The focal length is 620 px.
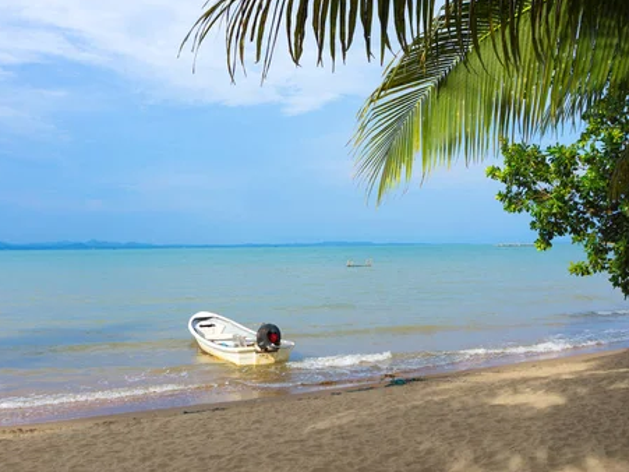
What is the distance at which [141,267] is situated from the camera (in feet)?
219

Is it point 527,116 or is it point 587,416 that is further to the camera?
point 587,416

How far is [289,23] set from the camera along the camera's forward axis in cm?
169

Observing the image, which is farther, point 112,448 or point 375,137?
point 112,448

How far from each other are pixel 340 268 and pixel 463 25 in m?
59.6

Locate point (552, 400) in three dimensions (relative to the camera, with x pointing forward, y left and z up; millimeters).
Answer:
(6987, -2667, -1839)

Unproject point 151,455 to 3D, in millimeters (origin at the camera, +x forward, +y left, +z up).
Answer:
(5915, 1600, -2153)

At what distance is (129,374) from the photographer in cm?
1268

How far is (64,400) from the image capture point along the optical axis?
10.4 metres

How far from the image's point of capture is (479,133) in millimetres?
3459

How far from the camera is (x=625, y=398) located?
6695mm

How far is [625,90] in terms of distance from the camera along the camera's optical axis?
14.3 ft

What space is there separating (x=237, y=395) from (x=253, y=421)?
10.3 ft

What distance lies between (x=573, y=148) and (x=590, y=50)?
375 cm

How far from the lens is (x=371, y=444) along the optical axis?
573 cm

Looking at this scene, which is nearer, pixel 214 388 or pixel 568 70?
pixel 568 70

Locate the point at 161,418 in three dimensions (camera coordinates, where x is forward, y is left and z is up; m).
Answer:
(8.22, 2.09, -2.48)

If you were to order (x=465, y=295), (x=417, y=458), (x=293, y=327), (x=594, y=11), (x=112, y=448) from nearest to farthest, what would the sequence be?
(x=594, y=11), (x=417, y=458), (x=112, y=448), (x=293, y=327), (x=465, y=295)

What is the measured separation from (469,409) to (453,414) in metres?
0.25

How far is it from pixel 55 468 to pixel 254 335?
937 cm

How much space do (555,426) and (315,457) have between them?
2.26m

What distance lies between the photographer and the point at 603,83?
338cm

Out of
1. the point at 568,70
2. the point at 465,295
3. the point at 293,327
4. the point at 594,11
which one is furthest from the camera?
the point at 465,295
